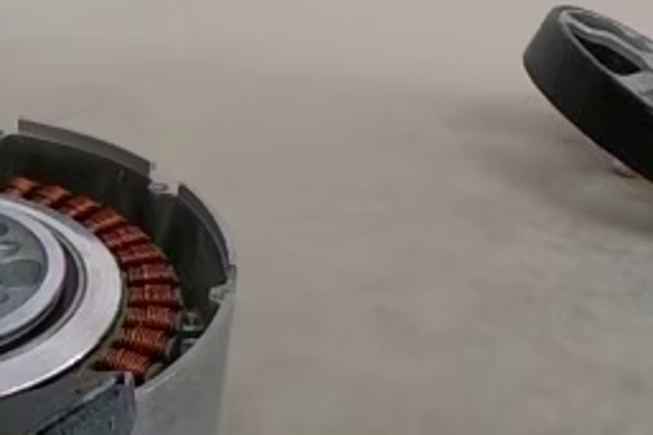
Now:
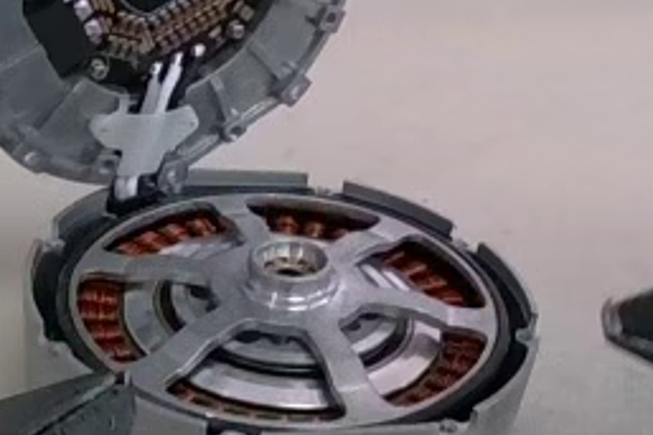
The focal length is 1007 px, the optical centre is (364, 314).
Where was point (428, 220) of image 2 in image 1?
[123, 160]
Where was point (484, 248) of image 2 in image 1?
[184, 188]
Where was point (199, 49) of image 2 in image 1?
out of view
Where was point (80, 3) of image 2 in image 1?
out of view
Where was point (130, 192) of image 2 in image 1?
out of view
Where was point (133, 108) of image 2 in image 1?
out of view
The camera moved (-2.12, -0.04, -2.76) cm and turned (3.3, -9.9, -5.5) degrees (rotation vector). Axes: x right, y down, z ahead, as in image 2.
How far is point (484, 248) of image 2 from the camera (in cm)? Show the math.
Match in image 1: (184, 188)
Lens distortion: small
With the camera's turn undone = (184, 188) rotated by (-3.3, 9.9, 5.5) degrees = (370, 240)
Disparity in x = 370 - 484 = -114 px
Pixels from centre = 370 - 364 = 6 px
Depth = (focal length × move right - pixels from centre × move ahead) / disparity = (1007 × (-2.12) - 6 × (-2.76)) / (-114) = (-2134.84 - (-16.56)) / (-114) = -2118.28 / (-114) = 18.6 cm
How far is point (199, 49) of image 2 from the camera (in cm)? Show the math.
Match in image 1: out of view, so can't triangulate
Estimated depth ≈ 17.7 cm
